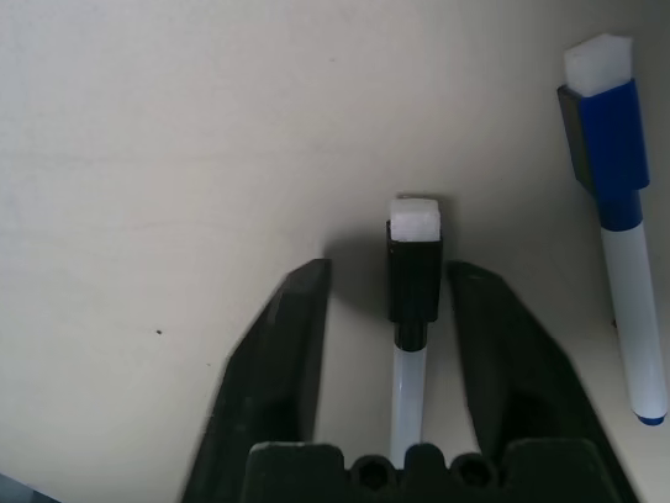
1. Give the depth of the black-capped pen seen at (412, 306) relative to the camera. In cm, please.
It's roughly 12.0 centimetres from the lens.
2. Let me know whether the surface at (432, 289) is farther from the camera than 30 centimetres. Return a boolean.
false
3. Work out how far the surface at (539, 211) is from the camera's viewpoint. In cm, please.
Approximately 11.8 centimetres.
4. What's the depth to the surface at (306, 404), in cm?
I'd say 9.0 centimetres.
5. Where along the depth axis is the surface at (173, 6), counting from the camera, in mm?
It's about 99 millimetres away.
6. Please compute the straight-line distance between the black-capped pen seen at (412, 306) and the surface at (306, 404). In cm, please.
About 4.2 centimetres, straight-line.
